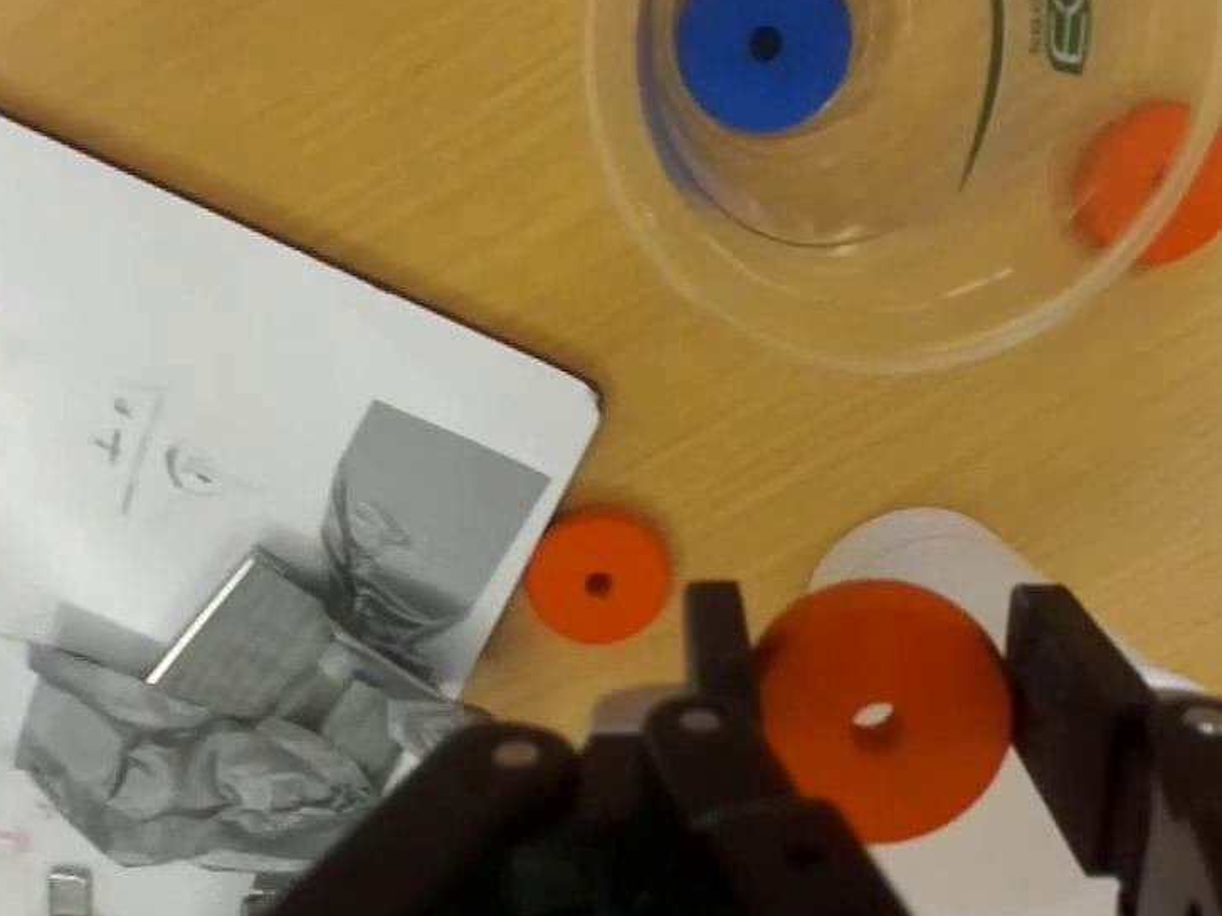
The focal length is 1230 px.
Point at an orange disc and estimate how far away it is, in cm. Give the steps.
Location: (879, 669)
Edges: (818, 592), (958, 816)
Apparent size = √((958 − 818)² + (816 − 592)²) = 264 px
Physical size ≈ 3.5 cm
Distance = focal length × physical size ÷ apparent size = 1230 × 3.5 ÷ 264 = 16.3 cm
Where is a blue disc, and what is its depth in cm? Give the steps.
Location: (760, 27)
Edges: (676, 40), (851, 40)
Apparent size = 851 − 676 = 175 px
Physical size ≈ 3.8 cm
Distance = focal length × physical size ÷ apparent size = 1230 × 3.8 ÷ 175 = 26.7 cm
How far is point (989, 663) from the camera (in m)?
0.163
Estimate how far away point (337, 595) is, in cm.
30.6
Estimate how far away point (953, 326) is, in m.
0.303
